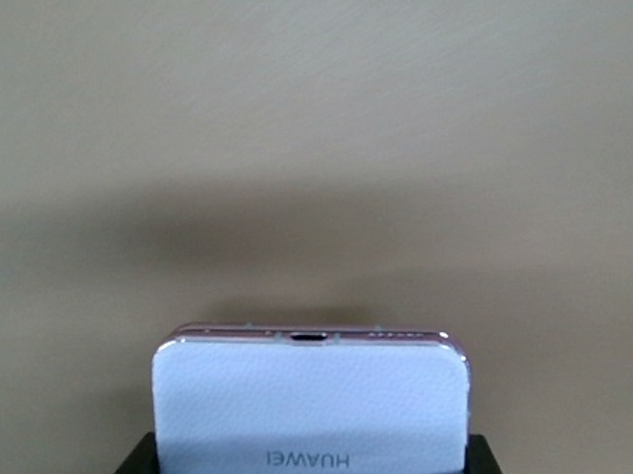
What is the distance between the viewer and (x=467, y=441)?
13.7 centimetres

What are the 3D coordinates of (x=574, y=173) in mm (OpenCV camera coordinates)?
(90, -22, 188)

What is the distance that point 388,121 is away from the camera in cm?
18.3

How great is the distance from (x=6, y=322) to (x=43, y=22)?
0.098 meters

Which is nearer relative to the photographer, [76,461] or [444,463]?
[444,463]

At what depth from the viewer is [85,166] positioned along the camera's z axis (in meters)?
0.183

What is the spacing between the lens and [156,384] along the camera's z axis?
5.19 inches

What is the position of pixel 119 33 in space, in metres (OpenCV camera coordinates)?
(-0.060, -0.063, 0.175)

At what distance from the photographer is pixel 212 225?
18.8cm

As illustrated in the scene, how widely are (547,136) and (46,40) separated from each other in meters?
0.164

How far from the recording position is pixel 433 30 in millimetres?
177

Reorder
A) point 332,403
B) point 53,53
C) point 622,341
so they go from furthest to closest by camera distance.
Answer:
point 622,341 > point 53,53 > point 332,403

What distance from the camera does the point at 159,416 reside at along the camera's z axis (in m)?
0.133

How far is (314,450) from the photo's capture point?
0.424 ft

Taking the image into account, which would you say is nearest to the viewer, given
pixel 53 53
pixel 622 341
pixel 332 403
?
pixel 332 403

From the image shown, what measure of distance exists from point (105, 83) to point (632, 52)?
0.173 m

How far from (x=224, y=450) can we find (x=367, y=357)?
0.041 meters

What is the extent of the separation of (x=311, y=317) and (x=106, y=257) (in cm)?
7.2

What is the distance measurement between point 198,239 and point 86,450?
0.287 ft

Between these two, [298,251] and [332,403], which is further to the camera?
[298,251]

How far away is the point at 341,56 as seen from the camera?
17.8 centimetres

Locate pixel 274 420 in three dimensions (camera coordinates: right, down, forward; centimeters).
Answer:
(-1.0, 4.3, 12.9)

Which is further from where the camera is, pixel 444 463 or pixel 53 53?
pixel 53 53
